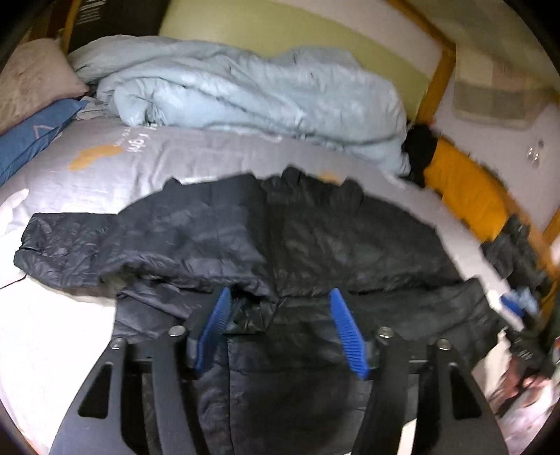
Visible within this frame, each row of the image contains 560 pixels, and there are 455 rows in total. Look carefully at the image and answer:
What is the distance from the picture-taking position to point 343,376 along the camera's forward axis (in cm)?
14.1

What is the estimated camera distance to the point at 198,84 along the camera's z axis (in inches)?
17.24

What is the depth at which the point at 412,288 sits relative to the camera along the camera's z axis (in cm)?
26.2

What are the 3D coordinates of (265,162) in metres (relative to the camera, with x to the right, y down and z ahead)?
(-0.031, -0.163, 0.475)

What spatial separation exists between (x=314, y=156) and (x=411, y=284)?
1.432ft

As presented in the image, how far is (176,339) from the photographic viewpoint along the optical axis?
0.07 metres

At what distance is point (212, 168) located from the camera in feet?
1.34

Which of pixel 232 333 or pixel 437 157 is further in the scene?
pixel 437 157

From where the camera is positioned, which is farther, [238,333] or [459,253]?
[459,253]

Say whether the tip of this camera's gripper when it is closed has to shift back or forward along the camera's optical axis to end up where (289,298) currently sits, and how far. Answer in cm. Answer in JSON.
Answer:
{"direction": "forward", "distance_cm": 8.5}

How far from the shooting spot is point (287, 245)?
275mm

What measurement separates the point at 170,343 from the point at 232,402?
0.09 meters

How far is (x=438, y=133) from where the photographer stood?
91.4 cm

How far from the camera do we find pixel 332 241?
1.008 ft

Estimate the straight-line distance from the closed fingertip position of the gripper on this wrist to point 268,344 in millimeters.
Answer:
52

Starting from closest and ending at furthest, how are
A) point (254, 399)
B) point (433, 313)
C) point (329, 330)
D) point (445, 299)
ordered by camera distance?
point (254, 399), point (329, 330), point (433, 313), point (445, 299)

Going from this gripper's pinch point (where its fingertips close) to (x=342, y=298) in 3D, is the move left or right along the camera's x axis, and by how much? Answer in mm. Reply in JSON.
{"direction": "right", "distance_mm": 32}

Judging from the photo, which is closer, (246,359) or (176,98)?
(246,359)

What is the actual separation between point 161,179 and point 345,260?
1.096 feet

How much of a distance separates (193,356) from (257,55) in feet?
2.86

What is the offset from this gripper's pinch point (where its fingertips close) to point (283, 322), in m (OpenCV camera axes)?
(0.004, 0.040, 0.039)

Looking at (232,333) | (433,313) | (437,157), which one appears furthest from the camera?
(437,157)

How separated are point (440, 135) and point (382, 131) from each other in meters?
0.64

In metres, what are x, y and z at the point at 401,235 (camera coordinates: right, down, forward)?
(0.237, 0.003, 0.368)

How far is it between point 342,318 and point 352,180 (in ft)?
1.23

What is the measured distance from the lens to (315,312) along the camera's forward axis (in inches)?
7.57

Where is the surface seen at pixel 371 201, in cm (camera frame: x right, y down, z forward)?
(19.6, -6.9, 42.5)
